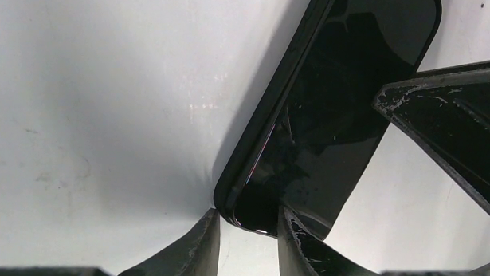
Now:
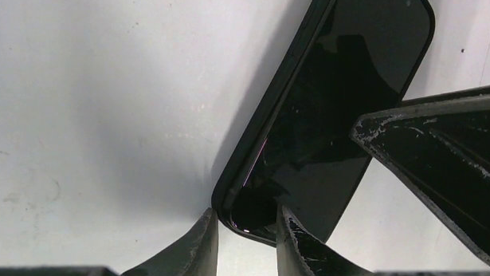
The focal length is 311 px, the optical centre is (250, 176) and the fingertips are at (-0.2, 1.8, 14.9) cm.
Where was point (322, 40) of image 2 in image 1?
[331, 19]
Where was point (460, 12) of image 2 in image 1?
out of view
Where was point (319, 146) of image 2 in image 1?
[327, 130]
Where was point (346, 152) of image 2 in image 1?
[357, 133]
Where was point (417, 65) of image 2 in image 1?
[429, 39]
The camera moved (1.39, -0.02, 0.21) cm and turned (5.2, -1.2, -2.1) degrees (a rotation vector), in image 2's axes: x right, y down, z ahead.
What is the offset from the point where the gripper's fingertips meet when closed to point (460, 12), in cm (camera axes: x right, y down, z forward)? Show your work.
Same point in image 1: out of view, so can't triangulate
Depth by eye ~ 18.3 cm
Right of the camera ~ 12.7 cm
Down from the camera ~ -9.8 cm
Offset = (right, down, depth) - fingertips = (12.7, -9.8, 18.3) - (-0.2, 1.8, 14.9) = (12.9, -11.6, 3.4) cm
Would closing now pinch that exact spot? no
